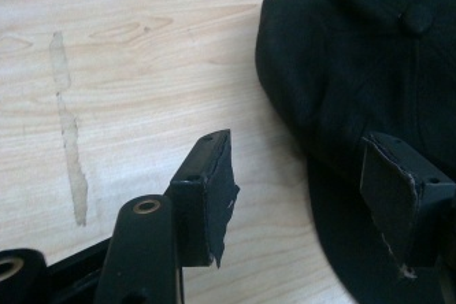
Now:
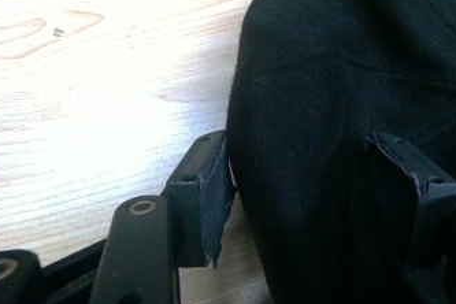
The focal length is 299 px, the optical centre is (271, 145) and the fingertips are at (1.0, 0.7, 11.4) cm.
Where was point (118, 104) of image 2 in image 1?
[185, 66]
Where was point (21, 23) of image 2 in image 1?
[125, 25]
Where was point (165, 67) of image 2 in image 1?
[212, 46]
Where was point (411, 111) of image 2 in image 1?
[365, 52]
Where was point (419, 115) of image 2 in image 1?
[371, 54]
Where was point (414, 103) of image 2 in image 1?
[366, 46]
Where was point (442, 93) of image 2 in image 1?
[382, 36]
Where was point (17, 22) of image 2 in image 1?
[123, 25]
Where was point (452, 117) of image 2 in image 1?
[389, 50]
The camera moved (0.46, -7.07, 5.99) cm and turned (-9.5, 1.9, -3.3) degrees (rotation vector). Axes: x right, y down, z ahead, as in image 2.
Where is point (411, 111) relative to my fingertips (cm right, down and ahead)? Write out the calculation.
Same point in image 1: (365, 52)
Lens distortion: small
Corrected for the turn = (365, 52) rotated by (9.5, -1.9, 3.3) degrees = (367, 1)
Disparity in y = 1 − 111 = -110 px
Pixels from centre = 1 − 145 = -144 px
Depth = (focal length × move down − pixels from centre × move ahead) / disparity = (299 × (-7.07) − (-144) × 5.99) / (-110) = (-2113.93 − (-862.56)) / (-110) = -1251.37 / (-110) = 11.4 cm
Right of the camera = (x − centre x) × depth / focal length = (411 − 271) × 11.4 / 299 = 5.3 cm
Down from the camera = (y − centre y) × depth / focal length = (111 − 145) × 11.4 / 299 = -1.3 cm
Offset = (right, down, depth) − fingertips = (5.3, -1.3, 11.4) − (1.0, 0.7, 11.4) = (4.3, -2.0, 0.0) cm
Between the fingers? no
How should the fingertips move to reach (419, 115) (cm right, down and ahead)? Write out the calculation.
Same point in image 1: (371, 54)
Lens distortion: small
Corrected for the turn = (371, 54) rotated by (9.5, -1.9, 3.3) degrees = (373, 4)
Disparity in y = 4 − 115 = -111 px
Pixels from centre = 4 − 145 = -141 px
Depth = (focal length × move down − pixels from centre × move ahead) / disparity = (299 × (-7.07) − (-141) × 5.99) / (-111) = (-2113.93 − (-844.59)) / (-111) = -1269.34 / (-111) = 11.4 cm
Right of the camera = (x − centre x) × depth / focal length = (419 − 271) × 11.4 / 299 = 5.6 cm
Down from the camera = (y − centre y) × depth / focal length = (115 − 145) × 11.4 / 299 = -1.1 cm
Offset = (right, down, depth) − fingertips = (5.6, -1.1, 11.4) − (1.0, 0.7, 11.4) = (4.6, -1.8, 0.0) cm
Between the fingers? maybe
